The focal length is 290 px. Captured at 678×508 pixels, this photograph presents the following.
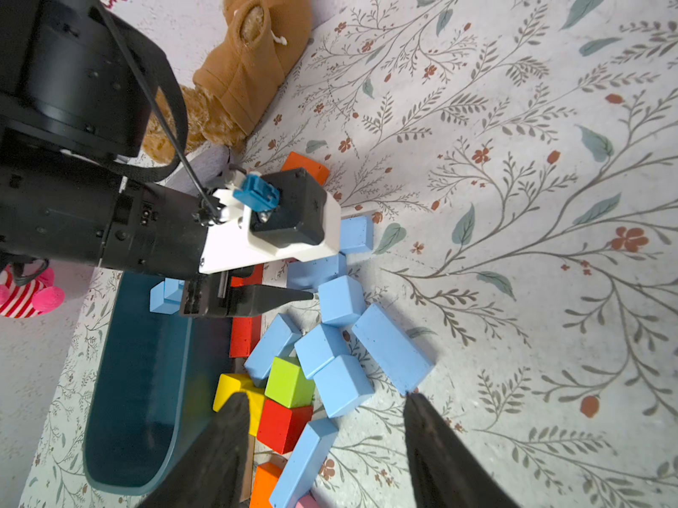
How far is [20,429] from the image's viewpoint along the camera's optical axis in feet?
1.690

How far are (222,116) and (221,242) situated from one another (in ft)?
0.834

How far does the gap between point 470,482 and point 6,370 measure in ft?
2.648

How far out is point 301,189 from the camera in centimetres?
16.4

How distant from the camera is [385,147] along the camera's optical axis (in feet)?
0.954

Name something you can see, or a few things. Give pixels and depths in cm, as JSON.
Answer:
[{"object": "green cube", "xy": [289, 382], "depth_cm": 23.3}, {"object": "blue cube", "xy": [346, 382], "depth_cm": 20.8}, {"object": "red cube", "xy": [284, 425], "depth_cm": 22.3}]

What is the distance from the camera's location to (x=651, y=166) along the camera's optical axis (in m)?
0.183

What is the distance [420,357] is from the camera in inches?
8.01

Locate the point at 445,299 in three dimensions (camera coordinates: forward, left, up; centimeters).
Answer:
(22.0, -8.1, -3.2)

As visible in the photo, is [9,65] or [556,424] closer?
[9,65]

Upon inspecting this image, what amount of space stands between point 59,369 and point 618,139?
0.909 m

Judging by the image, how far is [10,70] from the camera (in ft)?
0.377

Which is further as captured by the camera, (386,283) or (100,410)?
(100,410)

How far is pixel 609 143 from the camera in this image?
0.198 meters

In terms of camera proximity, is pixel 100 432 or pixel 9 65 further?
pixel 100 432

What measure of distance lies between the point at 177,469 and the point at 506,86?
312 mm

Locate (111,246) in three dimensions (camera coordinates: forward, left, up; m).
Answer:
(0.159, 0.132, 0.004)

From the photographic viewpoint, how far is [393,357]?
0.212 m
